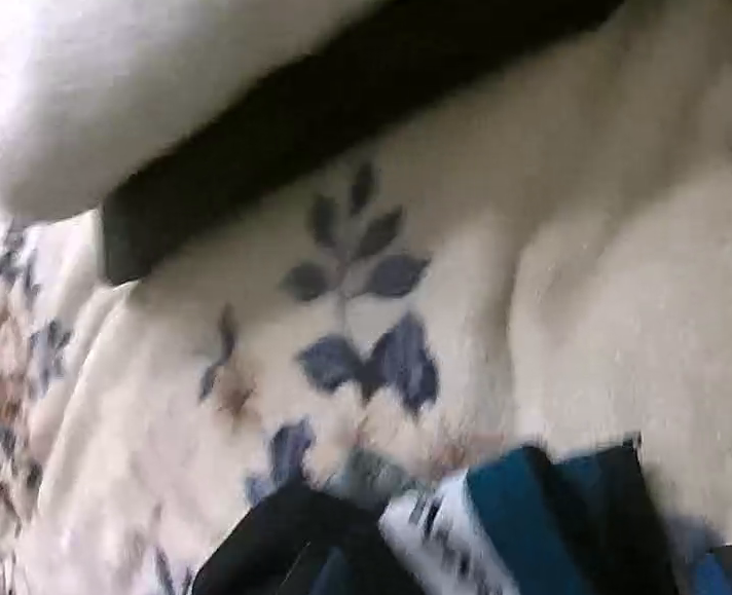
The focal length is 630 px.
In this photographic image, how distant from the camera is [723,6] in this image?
0.154 metres

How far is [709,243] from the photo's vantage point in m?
0.152

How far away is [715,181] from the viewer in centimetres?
15.5

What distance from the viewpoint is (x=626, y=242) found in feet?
0.538

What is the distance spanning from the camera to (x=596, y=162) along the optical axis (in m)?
0.171
